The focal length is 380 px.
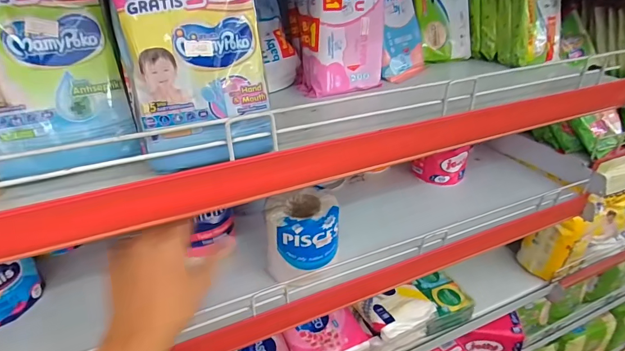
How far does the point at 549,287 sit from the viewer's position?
2.399 feet

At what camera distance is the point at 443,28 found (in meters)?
0.64

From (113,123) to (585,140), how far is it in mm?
706

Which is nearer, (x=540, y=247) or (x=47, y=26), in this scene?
(x=47, y=26)

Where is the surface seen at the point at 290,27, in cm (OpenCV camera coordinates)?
(-3.2, -21.6, 54.6)

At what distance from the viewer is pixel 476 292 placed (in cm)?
82.6

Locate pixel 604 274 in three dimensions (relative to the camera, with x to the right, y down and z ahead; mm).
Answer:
(743, 251, 953)

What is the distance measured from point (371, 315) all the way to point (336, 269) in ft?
0.50

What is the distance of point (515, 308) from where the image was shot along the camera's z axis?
30.71 inches

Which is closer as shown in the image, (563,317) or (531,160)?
(531,160)

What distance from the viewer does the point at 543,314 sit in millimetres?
882

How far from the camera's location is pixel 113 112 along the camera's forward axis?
33.2 centimetres

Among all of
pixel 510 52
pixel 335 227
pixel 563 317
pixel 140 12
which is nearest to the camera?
pixel 140 12

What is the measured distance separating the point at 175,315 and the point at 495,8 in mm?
649

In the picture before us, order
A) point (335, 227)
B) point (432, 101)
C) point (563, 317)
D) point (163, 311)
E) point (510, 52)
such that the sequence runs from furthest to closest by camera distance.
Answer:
1. point (563, 317)
2. point (510, 52)
3. point (335, 227)
4. point (432, 101)
5. point (163, 311)

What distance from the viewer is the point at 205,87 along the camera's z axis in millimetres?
311

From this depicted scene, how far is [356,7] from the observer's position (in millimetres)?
457

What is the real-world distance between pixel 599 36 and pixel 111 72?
803mm

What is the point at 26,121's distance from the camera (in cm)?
29.8

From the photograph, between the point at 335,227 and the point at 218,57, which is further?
the point at 335,227

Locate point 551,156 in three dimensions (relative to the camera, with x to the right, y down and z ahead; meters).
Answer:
(0.439, -0.035, 0.683)

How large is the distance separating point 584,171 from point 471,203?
0.701 ft

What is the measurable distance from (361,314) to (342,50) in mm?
410
